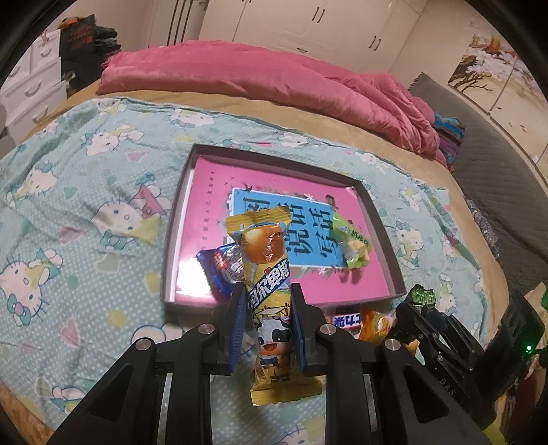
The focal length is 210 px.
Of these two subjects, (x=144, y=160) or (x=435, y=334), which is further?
(x=144, y=160)

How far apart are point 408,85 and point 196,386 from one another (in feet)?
8.385

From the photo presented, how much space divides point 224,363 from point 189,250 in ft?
0.553

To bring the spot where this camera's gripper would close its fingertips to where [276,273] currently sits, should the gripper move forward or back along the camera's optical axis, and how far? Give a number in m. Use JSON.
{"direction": "back", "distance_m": 0.023}

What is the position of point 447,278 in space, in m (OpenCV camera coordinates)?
(0.408, 0.102, 0.350)

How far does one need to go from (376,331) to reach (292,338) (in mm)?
176

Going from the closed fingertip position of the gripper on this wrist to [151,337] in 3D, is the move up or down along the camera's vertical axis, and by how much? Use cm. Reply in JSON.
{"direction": "down", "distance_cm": 5.9}

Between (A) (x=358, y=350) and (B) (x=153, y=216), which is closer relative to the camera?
(A) (x=358, y=350)

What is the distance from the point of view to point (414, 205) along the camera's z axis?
1.487 ft

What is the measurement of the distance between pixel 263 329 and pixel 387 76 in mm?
1223

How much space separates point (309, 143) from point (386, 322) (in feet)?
1.264

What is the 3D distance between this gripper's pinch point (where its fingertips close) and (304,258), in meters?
0.135

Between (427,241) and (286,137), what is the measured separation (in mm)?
394

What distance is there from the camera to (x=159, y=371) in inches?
2.36

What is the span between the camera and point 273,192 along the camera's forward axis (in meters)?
0.306

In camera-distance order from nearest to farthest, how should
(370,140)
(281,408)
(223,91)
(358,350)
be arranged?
1. (358,350)
2. (281,408)
3. (223,91)
4. (370,140)

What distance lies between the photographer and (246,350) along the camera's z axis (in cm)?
18.2

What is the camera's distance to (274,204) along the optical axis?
11.58 inches

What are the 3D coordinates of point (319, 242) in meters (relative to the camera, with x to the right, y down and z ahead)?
(0.068, 0.011, 0.281)

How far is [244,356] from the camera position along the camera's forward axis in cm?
17.7

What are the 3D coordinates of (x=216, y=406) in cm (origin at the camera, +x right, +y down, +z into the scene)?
(-4.8, 15.6, 14.0)

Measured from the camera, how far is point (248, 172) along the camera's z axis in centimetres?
31.3

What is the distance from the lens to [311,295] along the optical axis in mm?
233

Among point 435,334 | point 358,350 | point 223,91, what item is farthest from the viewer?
point 223,91

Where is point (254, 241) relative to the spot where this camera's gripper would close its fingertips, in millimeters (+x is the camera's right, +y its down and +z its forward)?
(-8, -31, -17)

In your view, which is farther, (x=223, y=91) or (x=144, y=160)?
(x=223, y=91)

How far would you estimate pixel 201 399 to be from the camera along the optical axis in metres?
0.045
